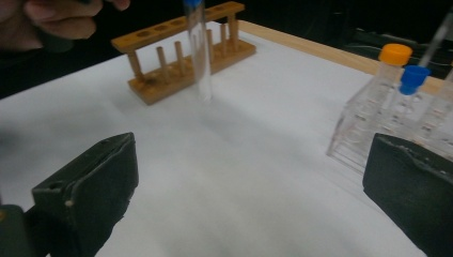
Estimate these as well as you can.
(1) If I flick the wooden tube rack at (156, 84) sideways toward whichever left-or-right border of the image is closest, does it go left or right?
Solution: left
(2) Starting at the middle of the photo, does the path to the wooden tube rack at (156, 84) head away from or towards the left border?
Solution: towards
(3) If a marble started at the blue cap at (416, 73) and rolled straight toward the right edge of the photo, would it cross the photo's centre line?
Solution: no
